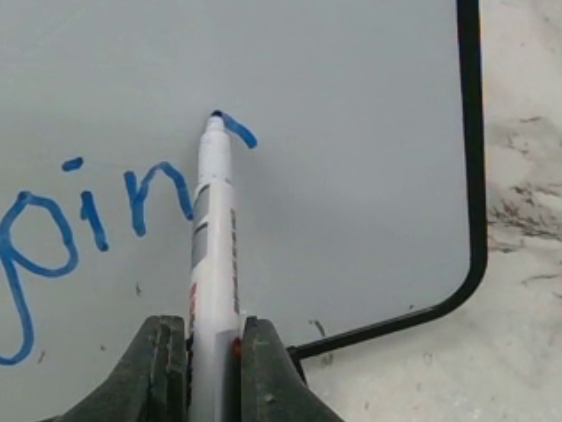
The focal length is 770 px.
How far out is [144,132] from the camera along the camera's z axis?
0.666ft

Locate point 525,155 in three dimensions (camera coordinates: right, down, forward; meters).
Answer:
(0.098, -0.022, 0.317)

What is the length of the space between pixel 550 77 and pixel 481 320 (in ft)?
0.365

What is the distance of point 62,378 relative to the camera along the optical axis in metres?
0.241

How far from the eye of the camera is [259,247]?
9.13 inches

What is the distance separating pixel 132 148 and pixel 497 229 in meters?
0.161

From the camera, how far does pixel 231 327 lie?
0.144 metres

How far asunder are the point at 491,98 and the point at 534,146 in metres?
0.027

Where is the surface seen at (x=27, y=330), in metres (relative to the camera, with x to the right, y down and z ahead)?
(-0.077, 0.036, 0.228)

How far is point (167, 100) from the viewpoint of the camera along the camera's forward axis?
20.0 cm

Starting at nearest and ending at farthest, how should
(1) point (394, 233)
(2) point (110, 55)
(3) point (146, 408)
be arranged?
(3) point (146, 408) < (2) point (110, 55) < (1) point (394, 233)

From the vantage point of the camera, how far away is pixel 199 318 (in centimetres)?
14.6

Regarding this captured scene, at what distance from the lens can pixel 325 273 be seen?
243 mm

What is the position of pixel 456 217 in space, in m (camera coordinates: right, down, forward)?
(0.054, 0.002, 0.241)

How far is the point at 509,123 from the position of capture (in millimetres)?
322

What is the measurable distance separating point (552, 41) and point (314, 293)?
0.558ft

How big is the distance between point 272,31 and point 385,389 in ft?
0.473

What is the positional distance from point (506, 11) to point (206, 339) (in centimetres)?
25.7

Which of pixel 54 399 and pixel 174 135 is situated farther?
pixel 54 399

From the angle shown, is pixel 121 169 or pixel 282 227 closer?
pixel 121 169

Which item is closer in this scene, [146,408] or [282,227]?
[146,408]

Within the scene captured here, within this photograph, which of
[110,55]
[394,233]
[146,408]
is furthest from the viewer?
[394,233]

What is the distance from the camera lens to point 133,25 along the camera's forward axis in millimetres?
187
